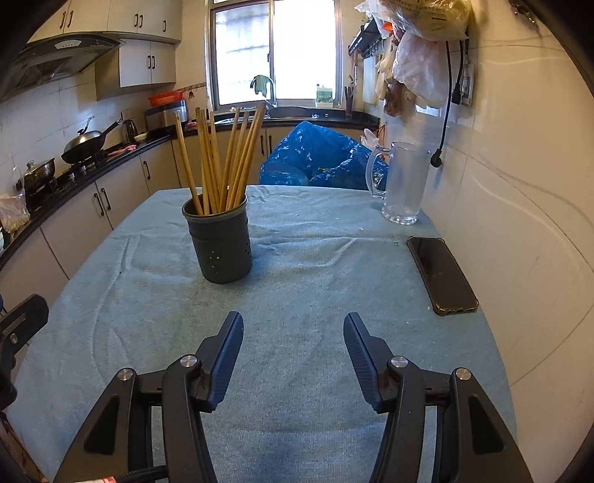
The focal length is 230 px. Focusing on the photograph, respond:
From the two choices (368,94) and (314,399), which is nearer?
(314,399)

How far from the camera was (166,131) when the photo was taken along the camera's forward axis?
1.27 meters

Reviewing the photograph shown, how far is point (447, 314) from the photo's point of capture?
24.3cm

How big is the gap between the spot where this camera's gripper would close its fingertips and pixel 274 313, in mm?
133

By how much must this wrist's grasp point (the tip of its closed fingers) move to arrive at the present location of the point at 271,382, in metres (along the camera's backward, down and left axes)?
(-0.064, 0.083, 0.022)

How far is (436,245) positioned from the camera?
13.46 inches

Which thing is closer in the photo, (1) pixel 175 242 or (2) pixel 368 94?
(1) pixel 175 242

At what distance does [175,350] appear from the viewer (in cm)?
21.2

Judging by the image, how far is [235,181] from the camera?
261 mm

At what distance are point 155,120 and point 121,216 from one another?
2.531 ft

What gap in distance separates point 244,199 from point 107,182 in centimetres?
112.1

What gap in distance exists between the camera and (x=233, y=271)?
0.29 meters

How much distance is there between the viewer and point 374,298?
0.896ft

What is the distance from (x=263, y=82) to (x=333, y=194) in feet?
4.81

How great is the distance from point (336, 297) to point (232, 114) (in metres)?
1.98

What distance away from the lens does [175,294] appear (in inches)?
10.83

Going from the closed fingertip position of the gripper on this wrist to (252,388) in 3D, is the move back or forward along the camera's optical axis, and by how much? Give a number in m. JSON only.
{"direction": "forward", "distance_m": 0.058}

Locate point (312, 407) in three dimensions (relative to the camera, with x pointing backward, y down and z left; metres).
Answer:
(-0.174, 0.135, -0.017)

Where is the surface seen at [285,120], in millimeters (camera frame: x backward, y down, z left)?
(-1232, -842, 49)

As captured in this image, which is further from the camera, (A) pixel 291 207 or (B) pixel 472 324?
(A) pixel 291 207

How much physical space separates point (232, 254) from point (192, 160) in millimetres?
1501

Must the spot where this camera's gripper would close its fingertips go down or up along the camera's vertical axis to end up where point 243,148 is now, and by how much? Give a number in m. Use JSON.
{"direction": "up", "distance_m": 0.177}

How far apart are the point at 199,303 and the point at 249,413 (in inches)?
5.89

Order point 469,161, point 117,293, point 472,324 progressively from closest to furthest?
point 472,324 < point 117,293 < point 469,161

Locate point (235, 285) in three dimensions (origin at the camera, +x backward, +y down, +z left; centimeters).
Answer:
(-29.1, 3.7, 7.6)

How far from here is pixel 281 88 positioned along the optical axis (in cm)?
155.8

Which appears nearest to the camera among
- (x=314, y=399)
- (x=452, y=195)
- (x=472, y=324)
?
(x=314, y=399)
